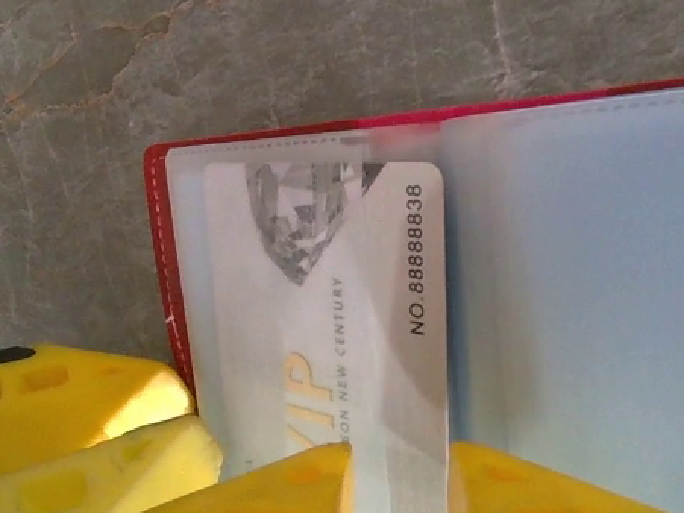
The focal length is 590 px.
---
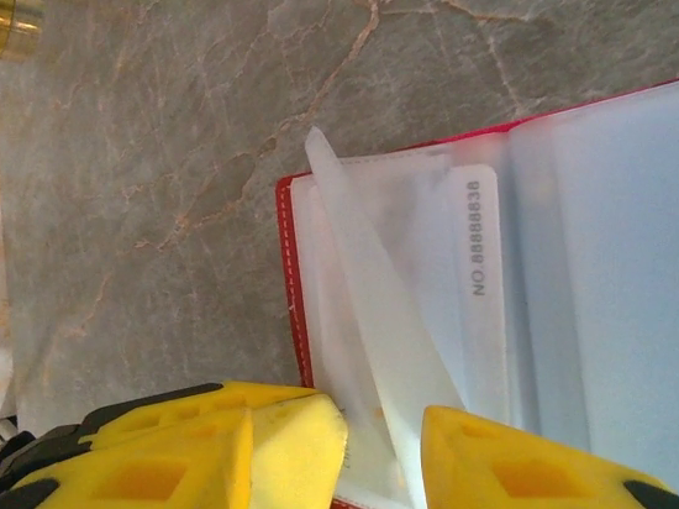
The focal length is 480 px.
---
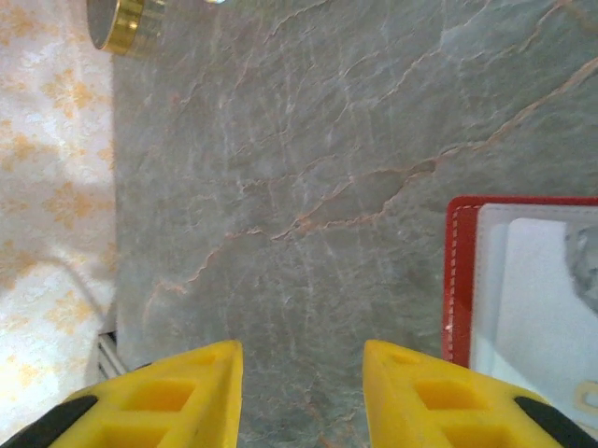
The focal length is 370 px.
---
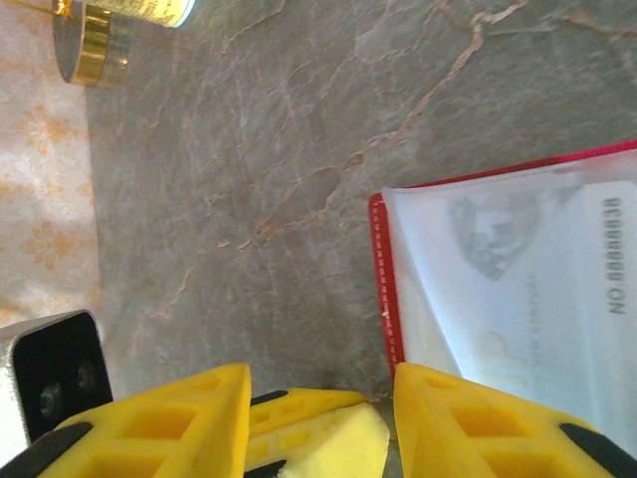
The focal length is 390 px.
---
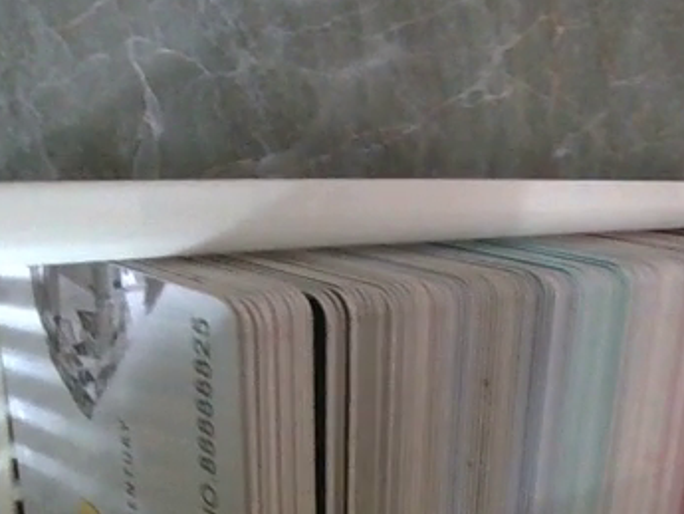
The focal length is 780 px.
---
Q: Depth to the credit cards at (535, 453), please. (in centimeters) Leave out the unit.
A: 10.5
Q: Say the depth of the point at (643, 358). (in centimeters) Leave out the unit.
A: 11.5
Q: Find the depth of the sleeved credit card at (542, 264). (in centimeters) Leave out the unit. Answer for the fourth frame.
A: 9.0
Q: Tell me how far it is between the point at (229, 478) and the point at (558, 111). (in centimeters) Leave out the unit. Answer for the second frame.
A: 9.3
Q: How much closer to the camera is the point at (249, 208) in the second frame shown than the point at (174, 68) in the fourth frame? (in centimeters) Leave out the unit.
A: 8.0
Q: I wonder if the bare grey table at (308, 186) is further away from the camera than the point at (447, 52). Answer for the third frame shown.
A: Yes.
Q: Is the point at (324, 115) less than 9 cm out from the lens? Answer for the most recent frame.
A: No.
